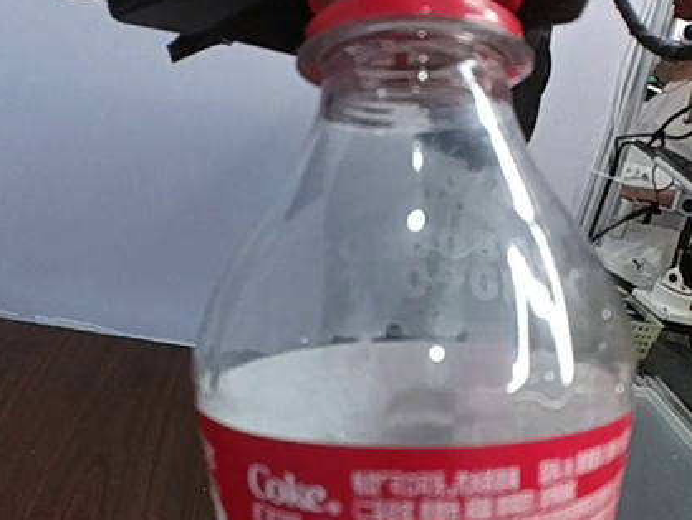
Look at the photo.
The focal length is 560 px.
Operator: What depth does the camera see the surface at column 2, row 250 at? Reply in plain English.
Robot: Around 0.714 meters.
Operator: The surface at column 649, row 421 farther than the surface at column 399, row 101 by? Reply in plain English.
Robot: The gap is 0.681 meters.
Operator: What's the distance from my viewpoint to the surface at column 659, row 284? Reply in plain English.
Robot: Close to 1.227 meters.
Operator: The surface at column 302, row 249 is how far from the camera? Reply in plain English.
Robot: I'd say 0.058 meters.
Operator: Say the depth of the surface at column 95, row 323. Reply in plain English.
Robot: The camera is 0.750 meters from the surface at column 95, row 323.
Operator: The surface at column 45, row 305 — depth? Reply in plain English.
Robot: It's about 0.742 meters away.
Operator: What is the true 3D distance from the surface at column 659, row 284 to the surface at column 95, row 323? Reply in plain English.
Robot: Estimated: 1.236 meters.
